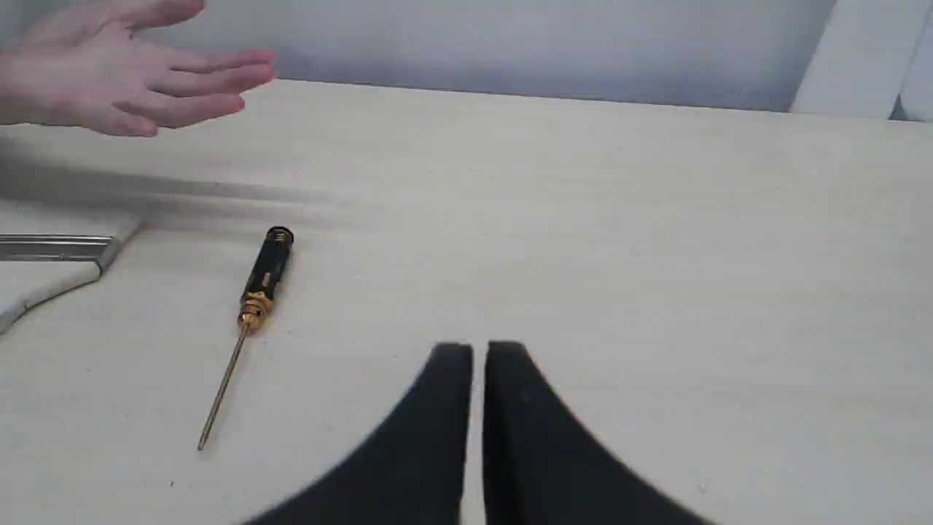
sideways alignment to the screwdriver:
left by 12.2 centimeters
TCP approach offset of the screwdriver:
22.8 centimeters
